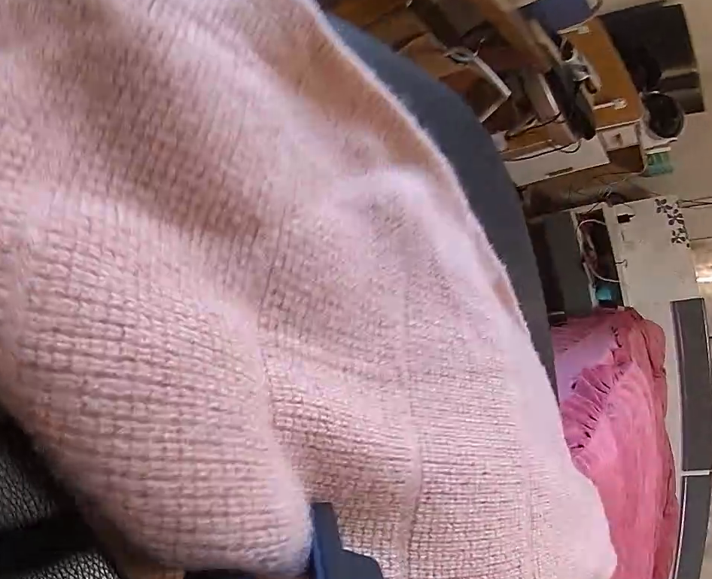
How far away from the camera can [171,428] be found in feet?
0.26

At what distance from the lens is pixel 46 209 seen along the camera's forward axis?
7.9cm

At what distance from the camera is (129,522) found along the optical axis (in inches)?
2.88

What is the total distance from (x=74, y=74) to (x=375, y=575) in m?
0.14

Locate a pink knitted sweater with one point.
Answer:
(172,259)

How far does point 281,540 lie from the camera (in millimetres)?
84

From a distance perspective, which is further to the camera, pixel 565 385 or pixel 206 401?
pixel 565 385

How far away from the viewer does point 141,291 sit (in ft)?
0.28

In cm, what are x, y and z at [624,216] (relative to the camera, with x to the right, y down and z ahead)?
(136.0, -43.7, 207.5)

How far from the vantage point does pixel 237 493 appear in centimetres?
8.2

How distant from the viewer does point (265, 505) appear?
84 millimetres

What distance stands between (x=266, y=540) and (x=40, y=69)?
0.12 meters

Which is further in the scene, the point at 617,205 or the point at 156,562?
the point at 617,205

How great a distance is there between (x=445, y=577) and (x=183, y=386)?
10.5 centimetres

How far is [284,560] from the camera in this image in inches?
3.29

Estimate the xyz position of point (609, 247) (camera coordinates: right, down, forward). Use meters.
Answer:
(1.277, -0.274, 2.109)

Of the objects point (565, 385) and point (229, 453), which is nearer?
point (229, 453)
